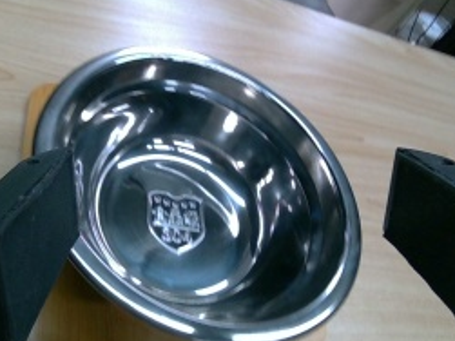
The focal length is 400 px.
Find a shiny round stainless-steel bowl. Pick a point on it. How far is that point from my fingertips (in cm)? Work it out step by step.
Where the fingertips would meet: pixel (231, 173), depth ≈ 11.4 cm
Shiny round stainless-steel bowl: pixel (218, 245), depth ≈ 18.7 cm
Forward = object depth - fingertip depth = 18.7 - 11.4 = 7.3 cm
Right of the fingertips ≈ 0.0 cm
Down from the fingertips ≈ 3.9 cm
Straight-line distance = sqrt(forward^2 + right^2 + down^2) = sqrt(7.3^2 + 0.0^2 + 3.9^2) = 8.3 cm
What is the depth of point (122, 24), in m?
0.280
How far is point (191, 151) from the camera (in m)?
0.206
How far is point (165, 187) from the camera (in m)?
0.197
